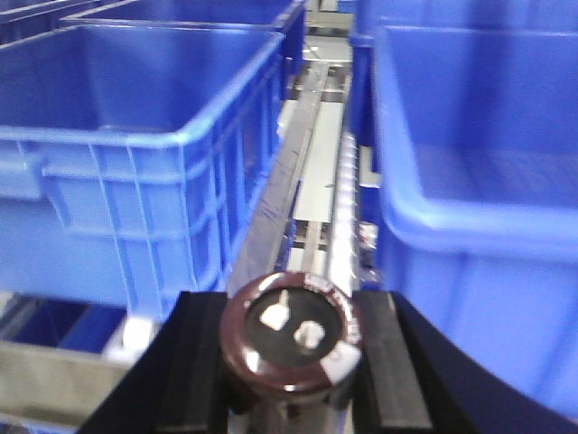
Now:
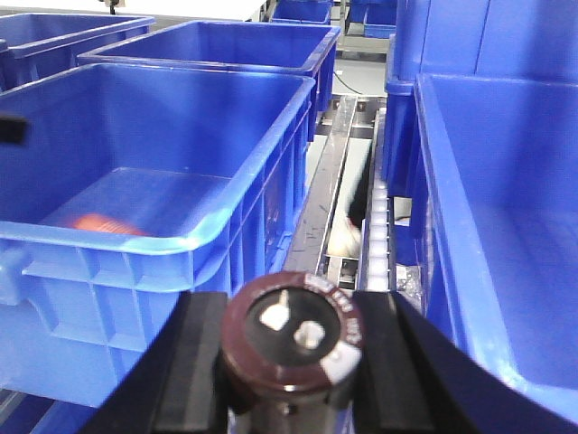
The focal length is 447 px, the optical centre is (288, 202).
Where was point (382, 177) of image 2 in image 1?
[350, 129]
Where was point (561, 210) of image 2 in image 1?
[504, 147]
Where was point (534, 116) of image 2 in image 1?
[478, 62]
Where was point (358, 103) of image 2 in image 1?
[329, 68]
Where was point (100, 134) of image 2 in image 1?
[86, 92]
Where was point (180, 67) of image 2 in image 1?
[157, 26]
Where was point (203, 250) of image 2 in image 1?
[192, 151]
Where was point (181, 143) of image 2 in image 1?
[162, 99]
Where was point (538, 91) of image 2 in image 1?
[482, 39]
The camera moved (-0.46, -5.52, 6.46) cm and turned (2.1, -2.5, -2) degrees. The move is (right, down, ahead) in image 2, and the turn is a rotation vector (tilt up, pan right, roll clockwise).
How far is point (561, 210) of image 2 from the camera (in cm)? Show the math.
Match in image 1: (504, 147)
Lens distortion: small
Corrected for the turn = (504, 147) rotated by (-2.1, 2.5, 2) degrees = (529, 171)
Shift in y = 171 - 210 = -39 px
Pixels from centre = 171 - 202 = -31 px
Depth = (focal length × move down - pixels from centre × move ahead) / shift = (447 × (-5.52) - (-31) × 6.46) / (-39) = (-2467.44 - (-200.26)) / (-39) = -2267.18 / (-39) = 58.1 cm
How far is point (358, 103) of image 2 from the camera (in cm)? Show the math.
Match in image 1: (329, 68)
Lens distortion: small
Corrected for the turn = (329, 68) rotated by (-2.1, 2.5, 2) degrees = (353, 87)
Shift in y = 87 - 103 = -16 px
Pixels from centre = 87 - 202 = -115 px
Depth = (focal length × move down - pixels from centre × move ahead) / shift = (447 × (-5.52) - (-115) × 6.46) / (-16) = (-2467.44 - (-742.9)) / (-16) = -1724.54 / (-16) = 107.8 cm
